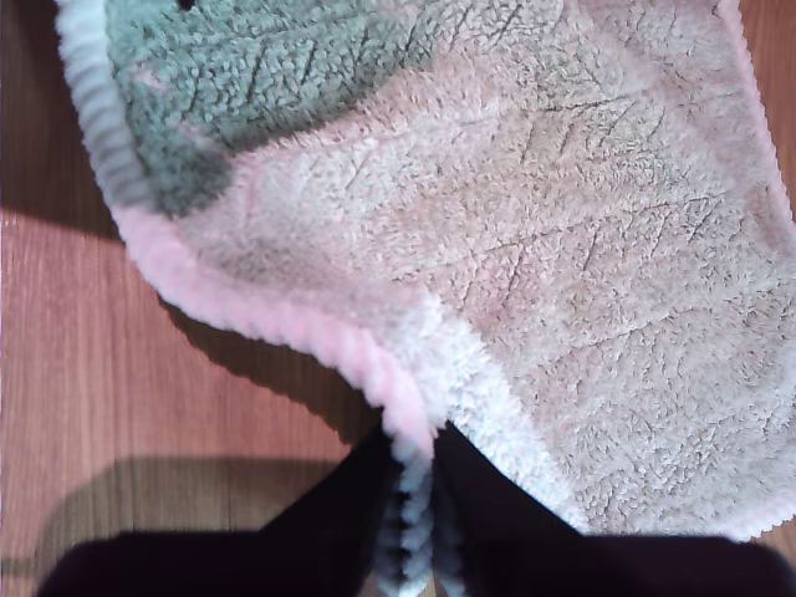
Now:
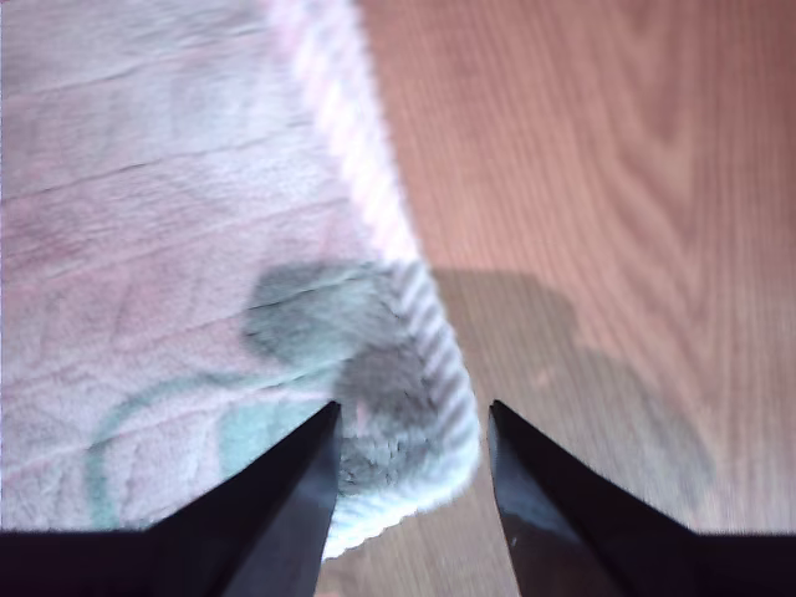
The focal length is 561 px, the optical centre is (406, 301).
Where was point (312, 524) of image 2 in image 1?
on the gripper
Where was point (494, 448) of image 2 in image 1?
on the gripper
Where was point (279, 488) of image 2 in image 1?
on the gripper
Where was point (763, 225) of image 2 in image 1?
out of view
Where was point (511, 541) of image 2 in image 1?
on the gripper
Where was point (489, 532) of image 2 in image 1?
out of view
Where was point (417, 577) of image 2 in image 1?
out of view
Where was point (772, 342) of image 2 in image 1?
out of view
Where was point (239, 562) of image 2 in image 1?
on the gripper
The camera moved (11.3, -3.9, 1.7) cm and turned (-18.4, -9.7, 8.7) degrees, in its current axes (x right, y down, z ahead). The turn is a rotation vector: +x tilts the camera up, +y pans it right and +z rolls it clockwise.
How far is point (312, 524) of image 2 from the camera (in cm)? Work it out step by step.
Same point in image 1: it moves with the camera, so can't triangulate
Estimated depth ≈ 10.5 cm
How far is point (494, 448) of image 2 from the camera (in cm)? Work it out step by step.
Same point in image 1: it moves with the camera, so can't triangulate
Estimated depth ≈ 12.3 cm
